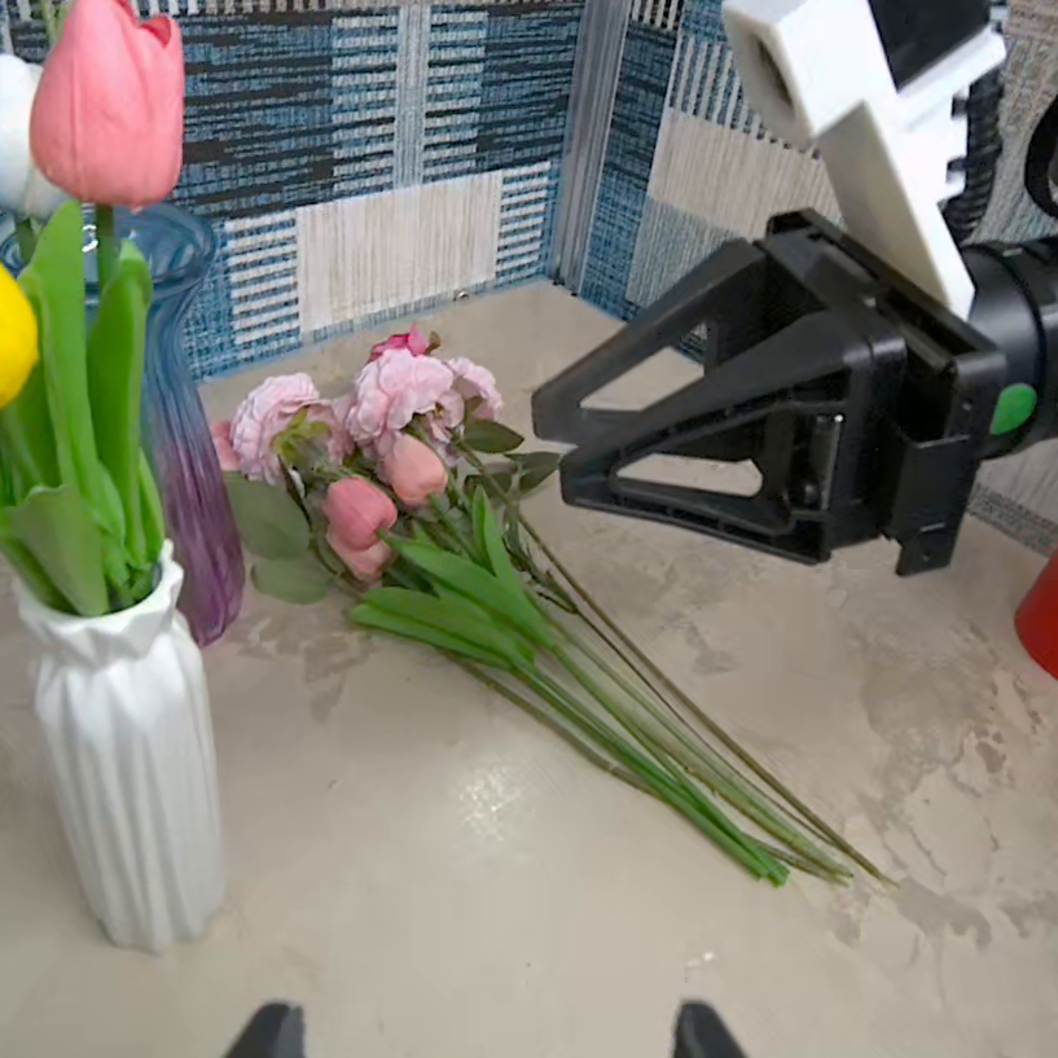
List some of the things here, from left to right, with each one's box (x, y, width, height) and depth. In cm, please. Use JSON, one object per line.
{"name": "white ceramic vase", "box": [18, 543, 207, 409], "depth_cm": 29.2}
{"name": "pink peony flower", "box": [227, 374, 124, 112], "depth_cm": 56.9}
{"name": "pink peony flower", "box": [324, 477, 75, 106], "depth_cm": 54.5}
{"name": "pink peony flower", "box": [346, 350, 119, 110], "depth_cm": 58.7}
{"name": "pink tulip", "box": [379, 435, 69, 73], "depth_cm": 56.2}

